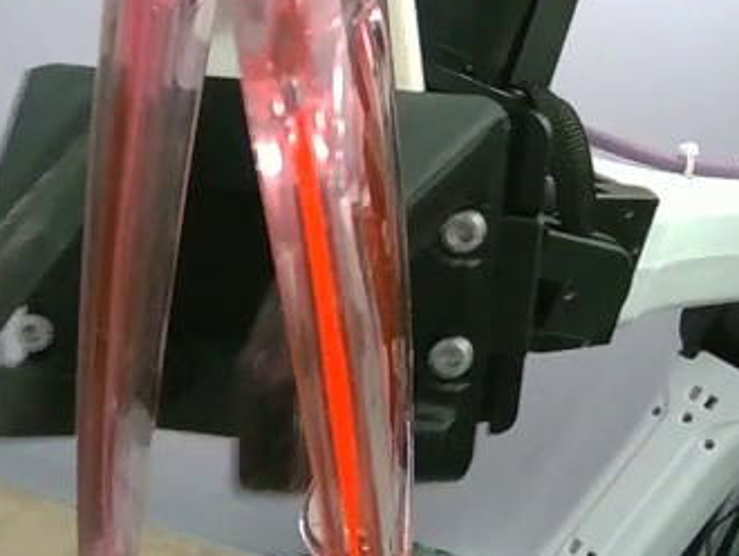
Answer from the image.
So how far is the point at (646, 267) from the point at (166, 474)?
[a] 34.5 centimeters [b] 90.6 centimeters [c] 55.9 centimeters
c
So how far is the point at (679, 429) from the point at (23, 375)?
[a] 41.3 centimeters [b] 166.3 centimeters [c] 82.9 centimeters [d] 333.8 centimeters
a
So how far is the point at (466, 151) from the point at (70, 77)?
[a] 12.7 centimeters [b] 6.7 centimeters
b
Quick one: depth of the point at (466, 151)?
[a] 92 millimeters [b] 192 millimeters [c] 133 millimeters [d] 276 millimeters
c
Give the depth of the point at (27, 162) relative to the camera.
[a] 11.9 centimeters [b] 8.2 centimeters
a
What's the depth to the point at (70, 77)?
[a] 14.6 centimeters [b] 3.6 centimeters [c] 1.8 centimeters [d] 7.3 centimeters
a
